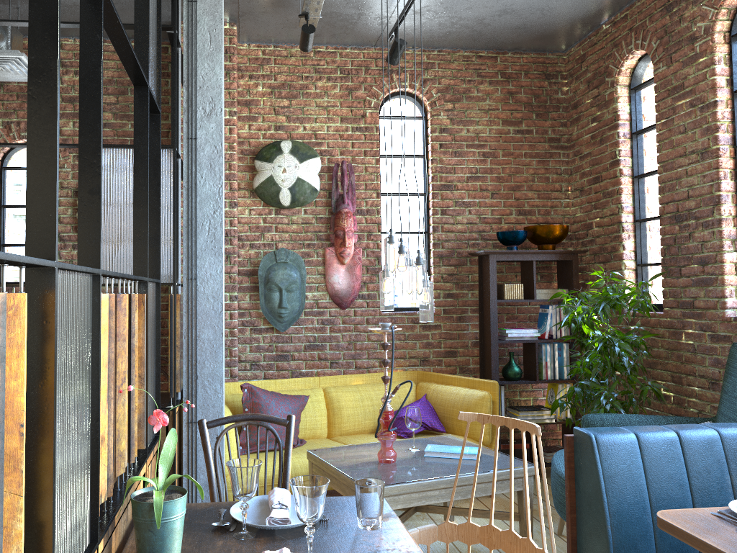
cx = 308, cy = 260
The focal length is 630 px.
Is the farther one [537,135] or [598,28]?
[537,135]

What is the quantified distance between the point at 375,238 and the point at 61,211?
2.38 m

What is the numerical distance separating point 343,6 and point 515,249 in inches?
84.6

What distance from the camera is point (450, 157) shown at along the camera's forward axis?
506cm

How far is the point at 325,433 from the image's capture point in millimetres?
4407

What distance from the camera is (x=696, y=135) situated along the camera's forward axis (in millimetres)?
3711

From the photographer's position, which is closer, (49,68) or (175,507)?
(49,68)

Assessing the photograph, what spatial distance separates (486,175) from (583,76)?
1039 millimetres

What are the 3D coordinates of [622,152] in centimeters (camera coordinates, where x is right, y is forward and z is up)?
(222, 448, 76)

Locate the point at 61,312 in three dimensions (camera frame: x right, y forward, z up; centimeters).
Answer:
(-45, 117, -10)

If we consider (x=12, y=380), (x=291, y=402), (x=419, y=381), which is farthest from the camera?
(x=419, y=381)

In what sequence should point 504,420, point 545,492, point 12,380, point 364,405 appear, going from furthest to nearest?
point 364,405 > point 504,420 > point 545,492 > point 12,380

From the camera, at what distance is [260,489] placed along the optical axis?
3.62 metres

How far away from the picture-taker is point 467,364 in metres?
4.98

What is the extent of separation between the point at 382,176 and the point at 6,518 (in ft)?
14.7

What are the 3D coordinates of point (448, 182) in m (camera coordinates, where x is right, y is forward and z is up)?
(1.11, 5.04, 0.62)

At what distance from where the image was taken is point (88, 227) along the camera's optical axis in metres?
1.42

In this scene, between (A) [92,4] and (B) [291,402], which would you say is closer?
(A) [92,4]

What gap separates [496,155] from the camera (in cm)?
509

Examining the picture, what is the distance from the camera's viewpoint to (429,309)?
3393mm

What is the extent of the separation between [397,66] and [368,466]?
3.22 metres

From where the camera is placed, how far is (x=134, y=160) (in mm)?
2155

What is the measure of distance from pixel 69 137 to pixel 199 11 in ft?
6.20
